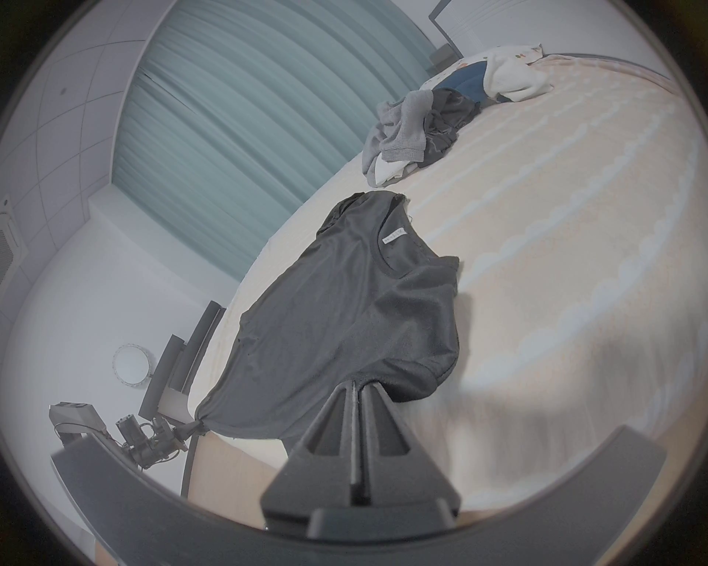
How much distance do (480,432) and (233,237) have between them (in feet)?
8.32

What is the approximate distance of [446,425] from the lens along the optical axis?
3.68 inches

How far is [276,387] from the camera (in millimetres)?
224

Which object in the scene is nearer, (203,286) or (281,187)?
(281,187)

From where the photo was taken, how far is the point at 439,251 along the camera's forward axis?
0.600ft

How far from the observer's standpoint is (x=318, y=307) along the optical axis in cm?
28.1

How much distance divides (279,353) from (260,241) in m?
2.10

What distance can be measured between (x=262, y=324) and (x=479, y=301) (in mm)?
423

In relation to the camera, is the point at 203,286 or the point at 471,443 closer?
the point at 471,443

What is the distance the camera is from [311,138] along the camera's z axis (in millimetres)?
1294

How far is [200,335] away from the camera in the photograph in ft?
6.00

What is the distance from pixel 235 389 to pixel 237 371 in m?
0.05

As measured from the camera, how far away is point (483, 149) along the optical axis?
0.722 feet

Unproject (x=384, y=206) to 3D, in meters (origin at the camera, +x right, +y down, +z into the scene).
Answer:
(0.053, -0.133, 0.317)

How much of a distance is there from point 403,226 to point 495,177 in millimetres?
133

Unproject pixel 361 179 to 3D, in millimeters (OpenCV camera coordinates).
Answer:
(26, -331, 567)

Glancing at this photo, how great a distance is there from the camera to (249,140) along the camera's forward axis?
1272 mm

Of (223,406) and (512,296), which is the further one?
(223,406)

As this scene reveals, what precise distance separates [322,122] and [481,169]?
154.2cm

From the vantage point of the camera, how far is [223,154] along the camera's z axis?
1.34m

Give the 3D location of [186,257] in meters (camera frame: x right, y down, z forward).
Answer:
(-2.246, -0.335, 2.036)

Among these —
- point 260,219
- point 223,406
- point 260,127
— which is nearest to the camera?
point 223,406

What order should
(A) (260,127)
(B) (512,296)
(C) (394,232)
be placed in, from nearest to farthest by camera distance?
(B) (512,296), (C) (394,232), (A) (260,127)
